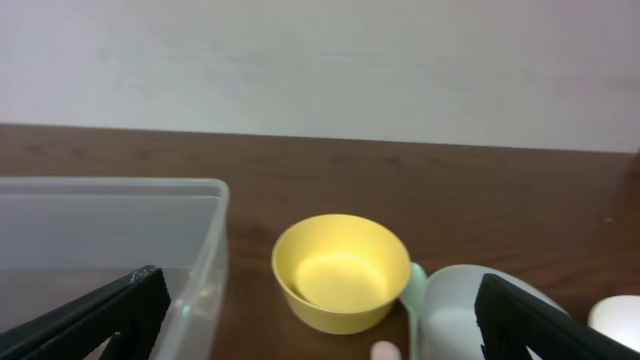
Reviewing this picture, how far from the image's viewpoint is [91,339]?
0.067 m

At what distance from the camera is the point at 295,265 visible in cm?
32.0

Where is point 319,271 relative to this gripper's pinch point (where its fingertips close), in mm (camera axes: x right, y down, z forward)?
(3, 58, 231)

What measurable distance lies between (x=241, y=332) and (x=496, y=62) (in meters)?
0.540

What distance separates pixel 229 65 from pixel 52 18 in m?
0.297

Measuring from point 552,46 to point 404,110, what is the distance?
0.800 ft

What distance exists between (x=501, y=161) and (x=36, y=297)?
2.095 ft

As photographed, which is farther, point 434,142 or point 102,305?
point 434,142

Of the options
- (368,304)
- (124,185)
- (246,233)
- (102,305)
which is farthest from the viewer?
(246,233)

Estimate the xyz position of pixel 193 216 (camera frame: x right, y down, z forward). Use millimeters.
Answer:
(-106, 33, 279)

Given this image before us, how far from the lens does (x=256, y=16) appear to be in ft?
1.663

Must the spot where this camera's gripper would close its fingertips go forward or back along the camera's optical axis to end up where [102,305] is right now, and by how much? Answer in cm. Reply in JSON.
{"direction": "back", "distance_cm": 2.5}

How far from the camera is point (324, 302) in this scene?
0.295 m

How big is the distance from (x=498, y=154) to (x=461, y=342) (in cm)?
41.4

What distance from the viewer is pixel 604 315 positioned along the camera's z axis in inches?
9.44

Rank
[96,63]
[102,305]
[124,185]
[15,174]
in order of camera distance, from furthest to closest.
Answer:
[96,63] > [15,174] > [124,185] > [102,305]

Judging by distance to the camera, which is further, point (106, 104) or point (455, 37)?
point (106, 104)

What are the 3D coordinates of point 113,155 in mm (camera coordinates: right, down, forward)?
(-339, -38, 536)

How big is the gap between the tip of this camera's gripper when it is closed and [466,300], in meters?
0.228

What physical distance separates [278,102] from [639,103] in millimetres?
614

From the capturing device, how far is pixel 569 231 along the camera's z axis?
0.392 metres

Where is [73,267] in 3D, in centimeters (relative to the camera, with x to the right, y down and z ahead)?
(-24.2, 8.8, 31.9)

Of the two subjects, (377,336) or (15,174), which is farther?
(15,174)

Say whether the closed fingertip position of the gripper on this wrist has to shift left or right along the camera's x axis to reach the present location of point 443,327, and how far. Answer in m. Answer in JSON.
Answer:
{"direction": "right", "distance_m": 0.105}

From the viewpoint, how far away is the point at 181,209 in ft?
0.896

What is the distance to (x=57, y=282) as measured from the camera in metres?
0.304

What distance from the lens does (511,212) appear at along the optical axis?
0.424 m
